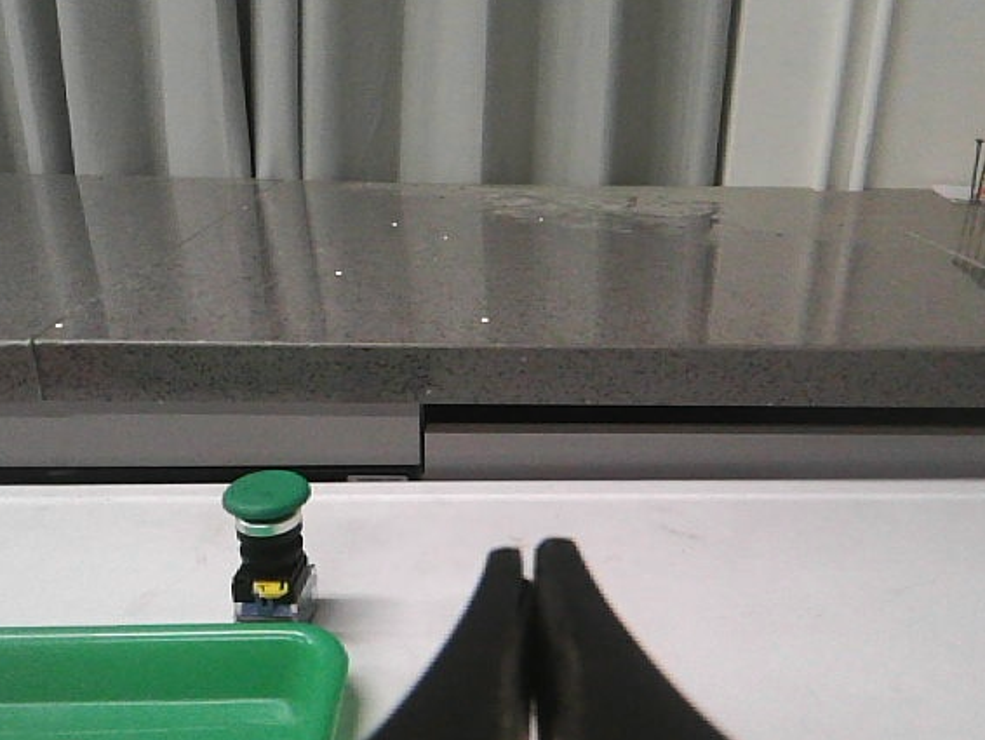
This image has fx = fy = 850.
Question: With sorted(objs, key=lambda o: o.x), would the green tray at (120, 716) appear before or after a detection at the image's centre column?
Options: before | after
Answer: before

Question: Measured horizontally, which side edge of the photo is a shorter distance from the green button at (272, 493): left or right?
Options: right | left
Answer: left

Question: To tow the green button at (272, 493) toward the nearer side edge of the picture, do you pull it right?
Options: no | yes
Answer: no

